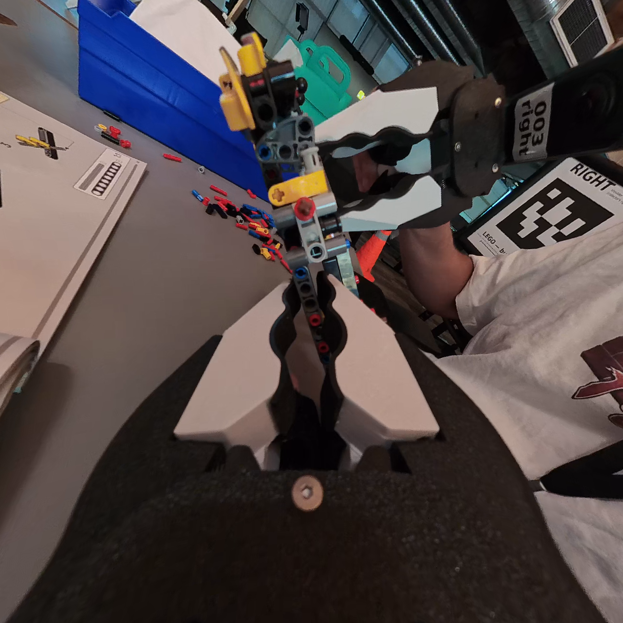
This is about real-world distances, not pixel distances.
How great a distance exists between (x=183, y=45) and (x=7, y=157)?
1.146ft

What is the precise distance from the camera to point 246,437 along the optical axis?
2.56 inches

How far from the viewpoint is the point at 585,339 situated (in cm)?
26.8

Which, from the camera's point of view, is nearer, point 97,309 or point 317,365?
point 97,309

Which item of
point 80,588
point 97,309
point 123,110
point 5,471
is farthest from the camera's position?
point 123,110

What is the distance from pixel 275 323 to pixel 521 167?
264.17 inches

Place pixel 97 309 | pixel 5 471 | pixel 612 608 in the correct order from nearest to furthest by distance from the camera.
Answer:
pixel 5 471
pixel 97 309
pixel 612 608

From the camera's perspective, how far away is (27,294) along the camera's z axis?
5.65 inches

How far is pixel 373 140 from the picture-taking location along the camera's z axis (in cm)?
16.1

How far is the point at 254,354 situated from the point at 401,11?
676.6cm

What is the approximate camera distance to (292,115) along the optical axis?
0.09 metres

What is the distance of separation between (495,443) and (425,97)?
19.4 cm

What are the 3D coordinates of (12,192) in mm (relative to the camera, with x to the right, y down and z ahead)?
(-203, -81, 177)

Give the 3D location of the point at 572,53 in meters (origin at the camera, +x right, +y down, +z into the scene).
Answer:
(2.542, -2.514, 2.545)

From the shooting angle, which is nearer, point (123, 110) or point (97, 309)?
point (97, 309)

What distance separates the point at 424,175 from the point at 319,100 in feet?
4.00

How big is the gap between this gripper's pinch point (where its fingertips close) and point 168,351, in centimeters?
10.7

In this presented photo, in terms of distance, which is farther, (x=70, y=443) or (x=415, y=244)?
(x=415, y=244)

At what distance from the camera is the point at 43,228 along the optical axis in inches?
6.87

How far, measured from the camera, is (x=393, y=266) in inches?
146.23

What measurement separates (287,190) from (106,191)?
0.23 m

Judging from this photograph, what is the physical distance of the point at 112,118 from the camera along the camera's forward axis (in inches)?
12.83

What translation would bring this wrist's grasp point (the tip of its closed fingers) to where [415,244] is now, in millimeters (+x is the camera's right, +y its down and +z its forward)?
(140, -76, 198)

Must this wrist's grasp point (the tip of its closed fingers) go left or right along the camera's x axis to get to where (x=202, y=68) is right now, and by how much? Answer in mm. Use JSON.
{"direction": "left", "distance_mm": 170}

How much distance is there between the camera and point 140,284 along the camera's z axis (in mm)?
196

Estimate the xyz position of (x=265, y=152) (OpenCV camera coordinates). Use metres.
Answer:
(-0.017, -0.060, 0.098)

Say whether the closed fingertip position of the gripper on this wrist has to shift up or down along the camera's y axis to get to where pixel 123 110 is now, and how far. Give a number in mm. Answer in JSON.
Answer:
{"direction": "up", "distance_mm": 236}
